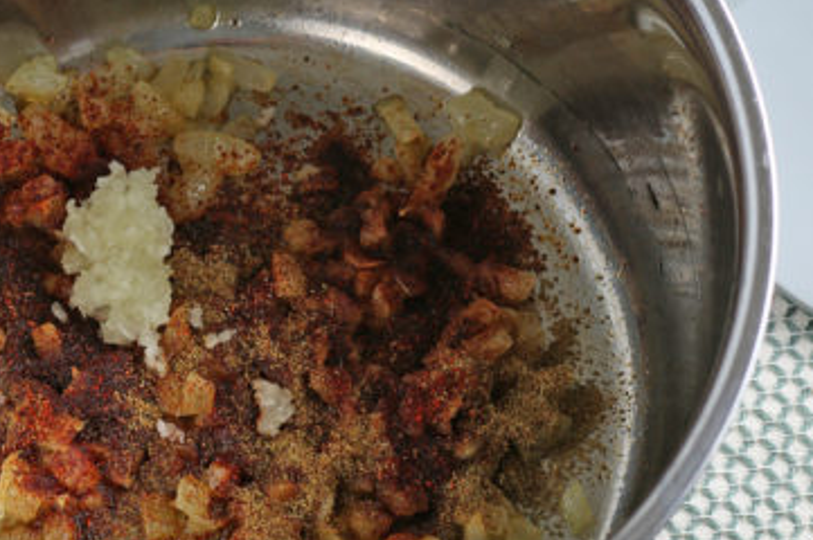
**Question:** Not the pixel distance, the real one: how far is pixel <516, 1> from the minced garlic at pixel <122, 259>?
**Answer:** Around 79 mm, point to point.

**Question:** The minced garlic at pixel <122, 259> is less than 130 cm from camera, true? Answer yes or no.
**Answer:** Yes

